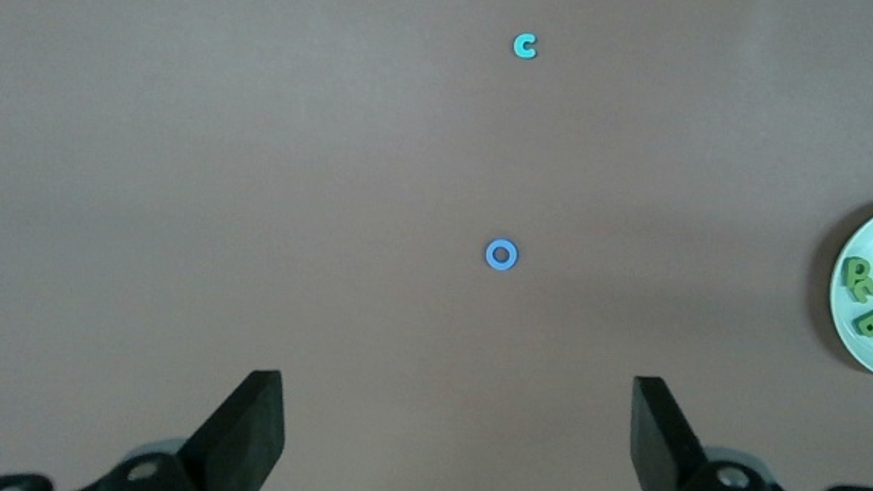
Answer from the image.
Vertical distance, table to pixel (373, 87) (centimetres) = 0.0
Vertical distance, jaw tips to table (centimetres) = 47.7
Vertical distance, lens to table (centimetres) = 63.6
